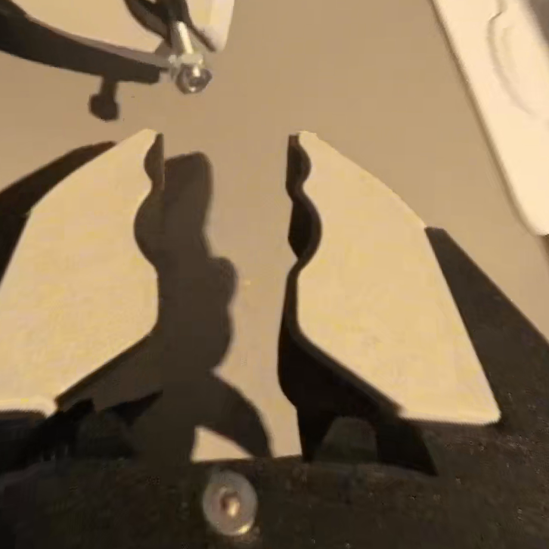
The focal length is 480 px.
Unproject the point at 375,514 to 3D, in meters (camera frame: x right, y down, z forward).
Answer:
(0.009, 0.022, 0.056)

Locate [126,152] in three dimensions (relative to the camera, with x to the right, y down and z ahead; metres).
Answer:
(-0.034, -0.029, 0.104)

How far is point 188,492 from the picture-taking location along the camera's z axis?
0.182 ft

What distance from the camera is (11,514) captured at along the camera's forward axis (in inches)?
2.03

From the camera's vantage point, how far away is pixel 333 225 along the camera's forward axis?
91mm

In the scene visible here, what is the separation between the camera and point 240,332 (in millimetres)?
177

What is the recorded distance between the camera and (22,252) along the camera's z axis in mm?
80

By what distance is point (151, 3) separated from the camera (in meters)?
0.125

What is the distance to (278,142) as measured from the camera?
19.8cm

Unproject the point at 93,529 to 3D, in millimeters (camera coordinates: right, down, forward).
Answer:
(-18, 23, 52)

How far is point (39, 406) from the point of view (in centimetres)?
6.4

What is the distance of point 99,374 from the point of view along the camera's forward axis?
68 mm
